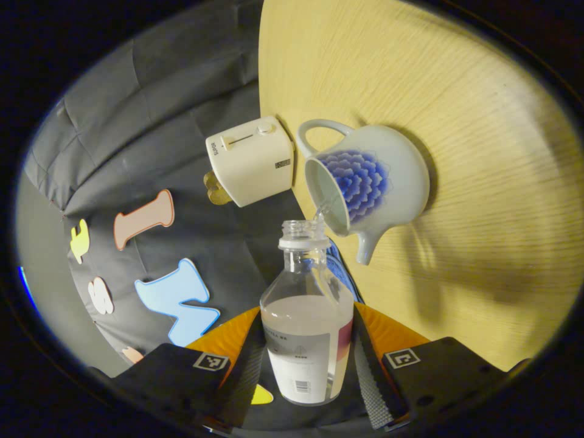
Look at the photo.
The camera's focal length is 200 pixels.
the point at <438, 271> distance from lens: 5.4 in.
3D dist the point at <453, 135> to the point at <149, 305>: 33.5 in.
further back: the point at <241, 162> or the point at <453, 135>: The point at <241, 162>.
